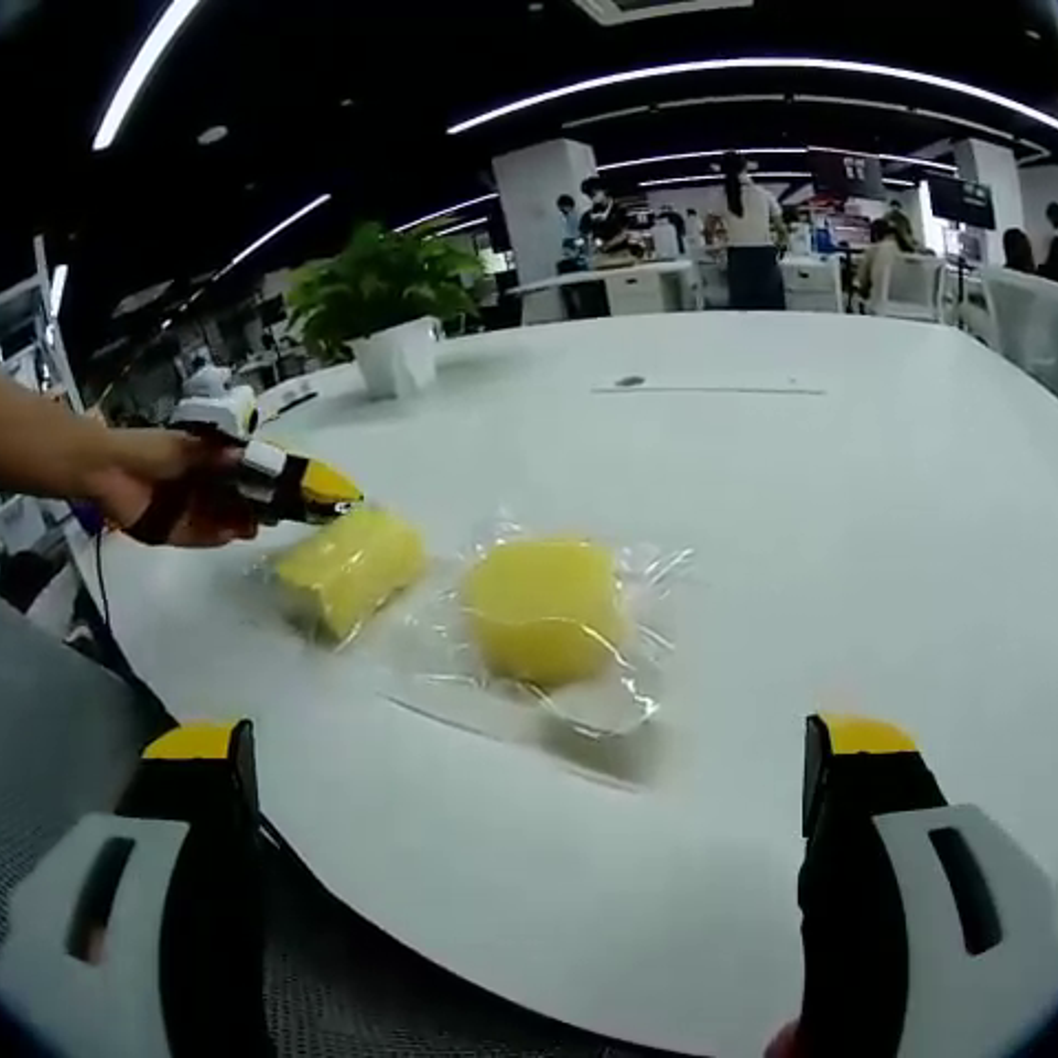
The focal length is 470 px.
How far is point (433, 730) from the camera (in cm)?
20.7
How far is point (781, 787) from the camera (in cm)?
14.1
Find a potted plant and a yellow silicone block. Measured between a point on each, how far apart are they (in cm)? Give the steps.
Potted plant: at (378, 298), depth ≈ 69.3 cm
Yellow silicone block: at (543, 596), depth ≈ 21.7 cm
Offset in the image plane ≈ 48.8 cm
Depth offset = 69.3 − 21.7 = 47.6 cm
Straight-line distance = √(offset in the image plane² + depth offset²) = √(48.8² + 47.6²) = 68.2 cm
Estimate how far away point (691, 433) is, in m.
0.422
